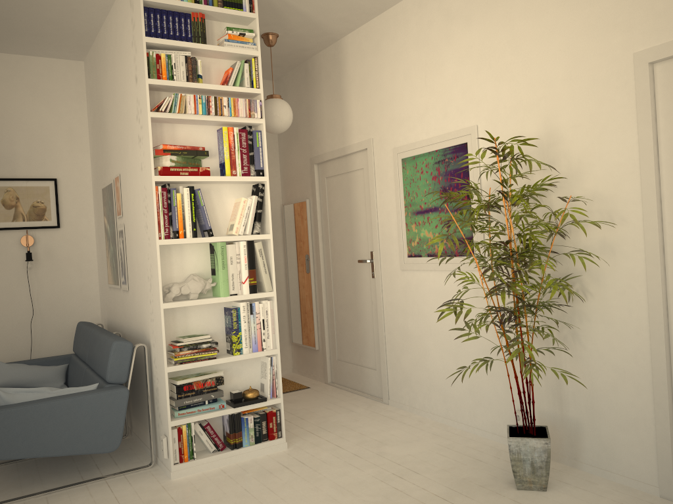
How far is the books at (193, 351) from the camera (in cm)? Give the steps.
Edge pixels: (168, 353), (217, 348)
True size ~ 28.5 cm
Apparent size = sqrt((217 - 168)**2 + (353 - 348)**2) = 49 px
Focal length ~ 580 px
Distance = focal length * true size / apparent size = 580 * 28.5 / 49 = 337.3 cm
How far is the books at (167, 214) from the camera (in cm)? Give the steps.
Edge pixels: (165, 184), (169, 238)
True size ~ 31.5 cm
Apparent size = sqrt((169 - 165)**2 + (238 - 184)**2) = 54 px
Distance = focal length * true size / apparent size = 580 * 31.5 / 54 = 338.3 cm
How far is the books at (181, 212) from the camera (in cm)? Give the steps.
Edge pixels: (179, 186), (183, 238)
True size ~ 30.5 cm
Apparent size = sqrt((183 - 179)**2 + (238 - 186)**2) = 52 px
Distance = focal length * true size / apparent size = 580 * 30.5 / 52 = 340.2 cm
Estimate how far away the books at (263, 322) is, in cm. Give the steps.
Edge pixels: (261, 300), (266, 350)
True size ~ 31.1 cm
Apparent size = sqrt((266 - 261)**2 + (350 - 300)**2) = 50 px
Distance = focal length * true size / apparent size = 580 * 31.1 / 50 = 360.8 cm
